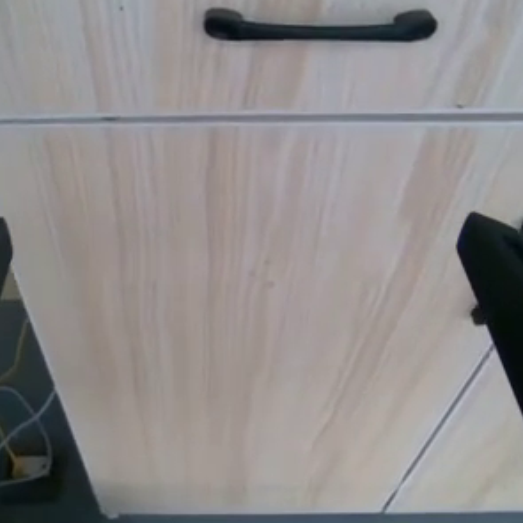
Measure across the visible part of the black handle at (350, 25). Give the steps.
Real size ≈ 13.9 cm
Opposite edges: (204, 25), (437, 25)
Size in pixels = 437 - 204 = 233 px
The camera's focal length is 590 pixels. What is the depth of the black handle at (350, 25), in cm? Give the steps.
Distance = focal length · real size / size in pixels = 590 · 13.9 / 233 = 35.2 cm
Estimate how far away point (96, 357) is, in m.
0.621
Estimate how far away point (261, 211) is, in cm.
48.2
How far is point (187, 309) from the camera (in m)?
0.574
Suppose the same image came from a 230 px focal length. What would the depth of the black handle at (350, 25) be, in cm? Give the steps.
Distance = focal length · real size / size in pixels = 230 · 13.9 / 233 = 13.7 cm
